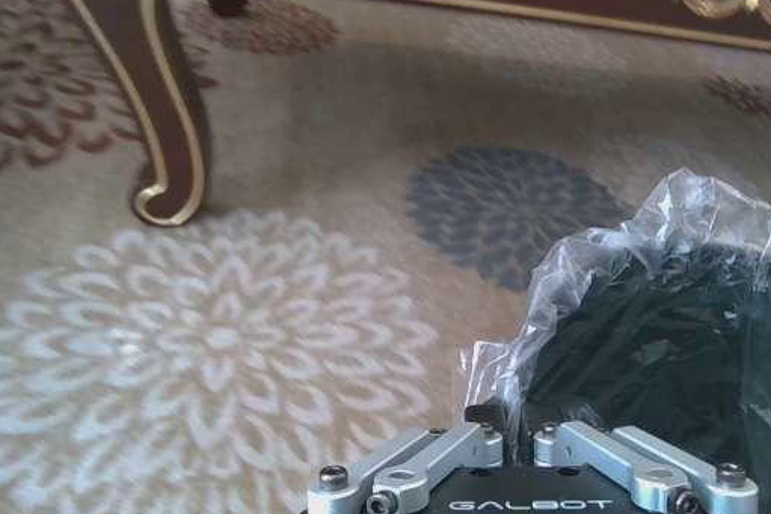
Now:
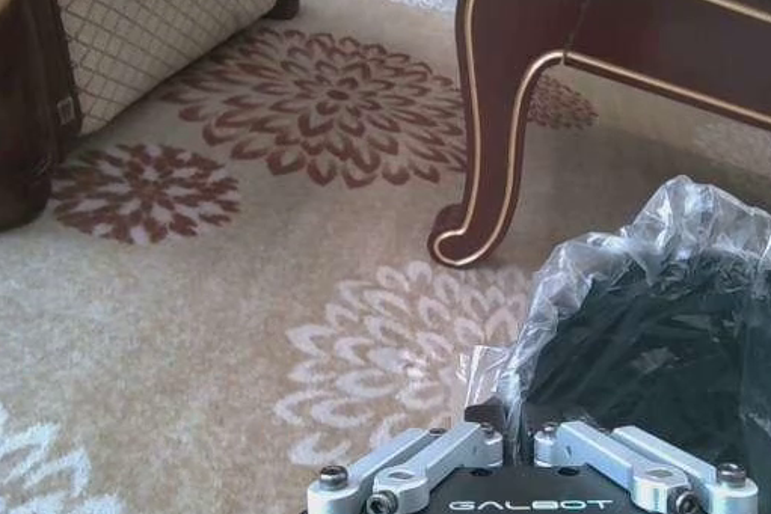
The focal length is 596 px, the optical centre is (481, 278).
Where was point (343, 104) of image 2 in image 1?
[17, 75]
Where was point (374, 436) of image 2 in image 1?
[78, 429]
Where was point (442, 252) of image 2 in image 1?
[152, 213]
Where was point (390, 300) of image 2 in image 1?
[92, 280]
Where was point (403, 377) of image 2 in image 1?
[113, 357]
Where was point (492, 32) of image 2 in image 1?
out of view
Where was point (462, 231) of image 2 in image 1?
[163, 184]
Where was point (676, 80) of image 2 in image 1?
out of view
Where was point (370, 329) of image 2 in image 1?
[68, 317]
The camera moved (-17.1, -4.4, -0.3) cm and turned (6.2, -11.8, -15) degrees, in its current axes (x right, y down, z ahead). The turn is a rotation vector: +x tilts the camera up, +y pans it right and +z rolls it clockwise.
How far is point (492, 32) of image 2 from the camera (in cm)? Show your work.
Match in image 1: out of view, so can't triangulate
Depth ≈ 60.4 cm
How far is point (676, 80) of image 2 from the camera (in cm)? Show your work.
Match in image 1: out of view, so can't triangulate
Depth ≈ 61.1 cm
